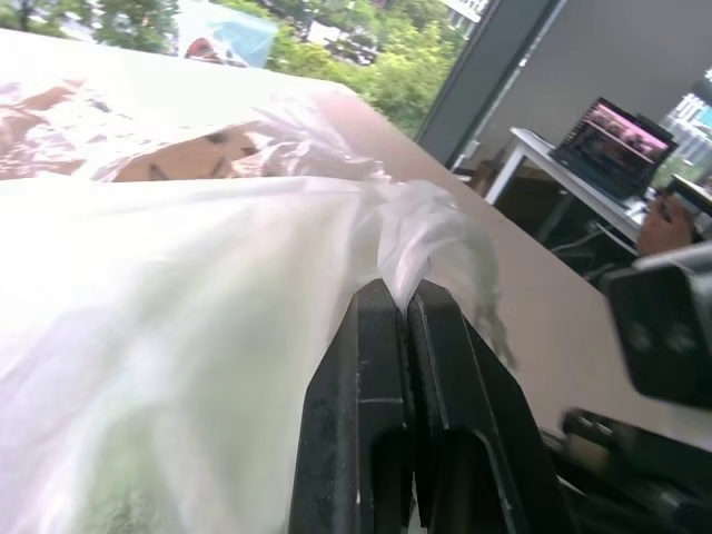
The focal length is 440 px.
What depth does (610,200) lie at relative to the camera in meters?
1.075

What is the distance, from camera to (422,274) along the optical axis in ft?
0.296

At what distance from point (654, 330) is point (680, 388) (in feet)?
0.055

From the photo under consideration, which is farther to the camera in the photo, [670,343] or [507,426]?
[670,343]

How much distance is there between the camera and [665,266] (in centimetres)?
12.3

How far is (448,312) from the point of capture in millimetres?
75

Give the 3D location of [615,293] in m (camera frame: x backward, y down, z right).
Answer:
(-0.138, 0.008, 0.082)

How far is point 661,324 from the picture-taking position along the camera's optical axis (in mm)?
125

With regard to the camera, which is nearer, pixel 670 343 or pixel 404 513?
pixel 404 513

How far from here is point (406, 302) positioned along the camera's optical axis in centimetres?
8.2

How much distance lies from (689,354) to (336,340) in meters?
0.106

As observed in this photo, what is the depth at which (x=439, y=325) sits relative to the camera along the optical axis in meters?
0.072

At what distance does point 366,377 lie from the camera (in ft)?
0.213

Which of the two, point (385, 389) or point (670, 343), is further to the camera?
point (670, 343)

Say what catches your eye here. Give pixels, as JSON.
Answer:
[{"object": "translucent white drawstring bag", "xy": [168, 312]}]

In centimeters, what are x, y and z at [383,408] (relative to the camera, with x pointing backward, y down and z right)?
(-6.1, 2.0, 0.4)
